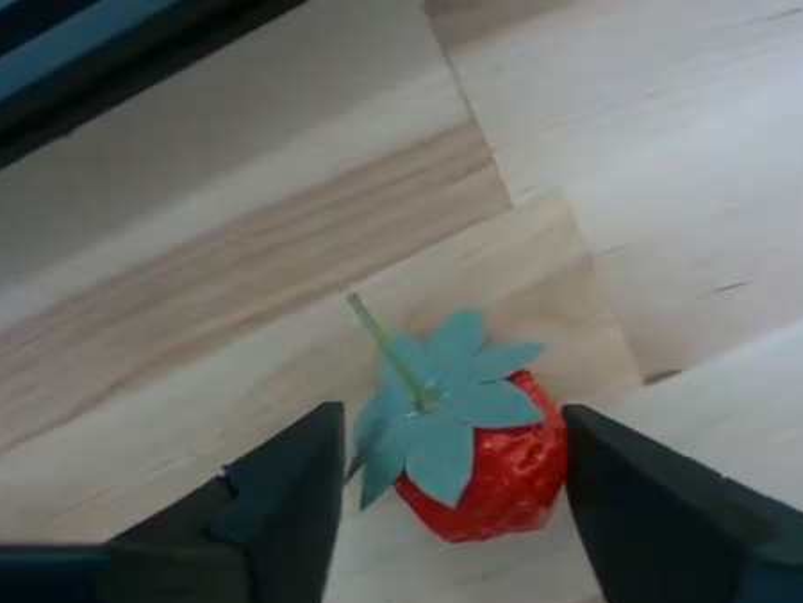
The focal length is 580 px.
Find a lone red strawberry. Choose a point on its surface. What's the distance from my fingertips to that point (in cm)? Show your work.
Where the fingertips would meet: pixel (454, 427), depth: about 11.0 cm
Lone red strawberry: pixel (484, 462), depth: about 9.0 cm
Forward = object depth - fingertip depth = 9.0 - 11.0 = -2.0 cm
Right of the fingertips: about 0.3 cm
Down from the fingertips: about 0.2 cm
Straight-line distance = sqrt(forward^2 + right^2 + down^2) = sqrt((-2.0)^2 + 0.3^2 + 0.2^2) = 2.0 cm
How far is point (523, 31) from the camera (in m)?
0.109
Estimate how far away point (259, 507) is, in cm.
6.5
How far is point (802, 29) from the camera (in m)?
0.106
